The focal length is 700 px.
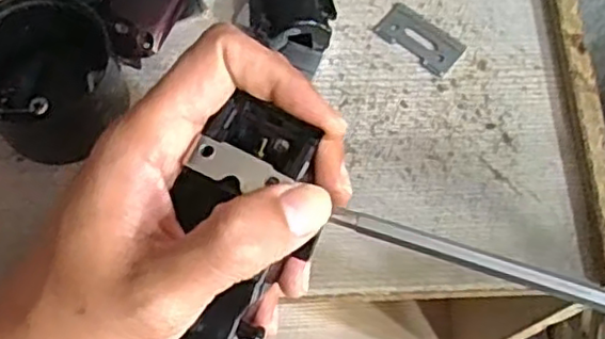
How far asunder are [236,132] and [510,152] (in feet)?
0.451

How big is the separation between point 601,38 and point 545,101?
0.442 m

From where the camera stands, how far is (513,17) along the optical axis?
0.347 m

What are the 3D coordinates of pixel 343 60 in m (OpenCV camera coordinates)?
(0.019, -0.052, 0.337)

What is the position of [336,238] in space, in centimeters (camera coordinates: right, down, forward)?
(1.5, 3.0, 30.4)

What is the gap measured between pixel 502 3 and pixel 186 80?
7.48 inches

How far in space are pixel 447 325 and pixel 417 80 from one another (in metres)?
0.283

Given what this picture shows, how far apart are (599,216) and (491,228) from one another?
46mm

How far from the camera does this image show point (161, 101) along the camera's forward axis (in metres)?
0.227

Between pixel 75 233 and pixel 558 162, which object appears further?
pixel 558 162

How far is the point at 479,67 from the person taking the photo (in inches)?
13.28

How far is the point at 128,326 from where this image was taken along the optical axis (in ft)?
0.705

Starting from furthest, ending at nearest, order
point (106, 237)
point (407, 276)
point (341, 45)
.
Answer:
point (341, 45) → point (407, 276) → point (106, 237)

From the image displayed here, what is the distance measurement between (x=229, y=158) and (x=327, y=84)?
0.113 meters

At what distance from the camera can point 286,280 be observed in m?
0.266

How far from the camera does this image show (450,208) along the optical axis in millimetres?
311

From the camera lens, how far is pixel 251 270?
20.9cm

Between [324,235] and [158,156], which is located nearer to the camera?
[158,156]

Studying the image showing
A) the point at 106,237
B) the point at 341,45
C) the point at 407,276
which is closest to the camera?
the point at 106,237

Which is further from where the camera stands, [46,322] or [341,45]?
[341,45]

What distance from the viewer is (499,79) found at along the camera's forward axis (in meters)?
0.335

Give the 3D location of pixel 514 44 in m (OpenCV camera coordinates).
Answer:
(0.103, -0.061, 0.341)

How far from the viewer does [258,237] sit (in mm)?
208
